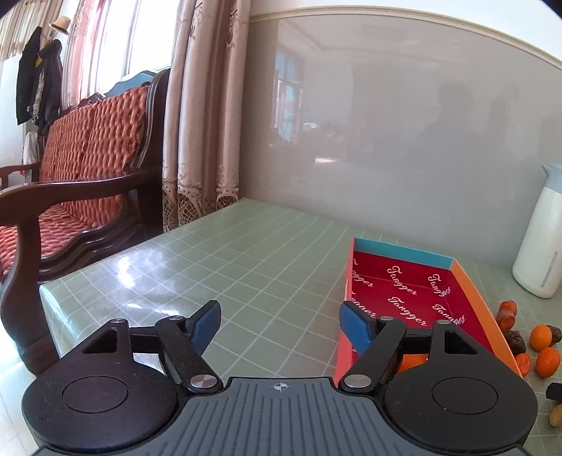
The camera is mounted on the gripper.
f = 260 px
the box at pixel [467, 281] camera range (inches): 10.9
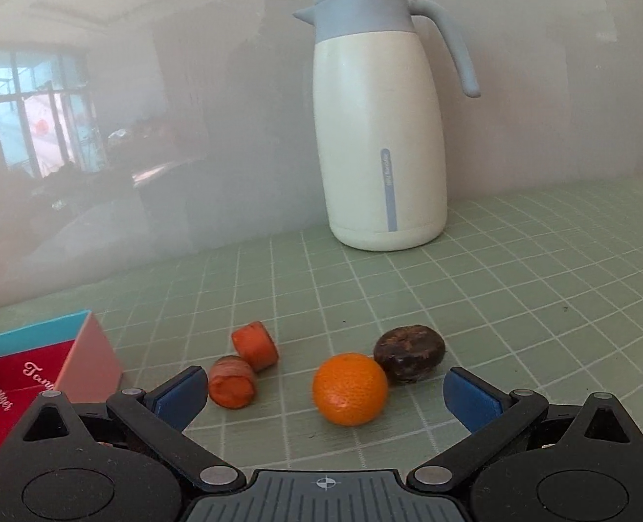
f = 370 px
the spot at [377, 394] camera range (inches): 6.8
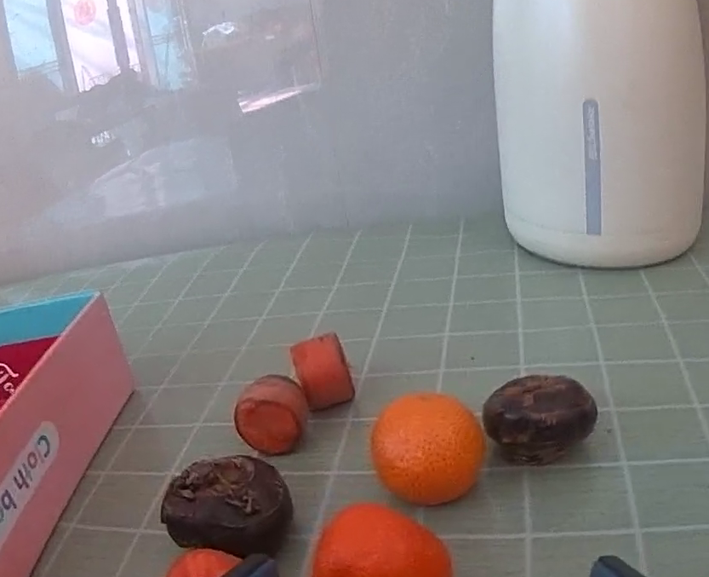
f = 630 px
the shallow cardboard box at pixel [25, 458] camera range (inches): 8.8
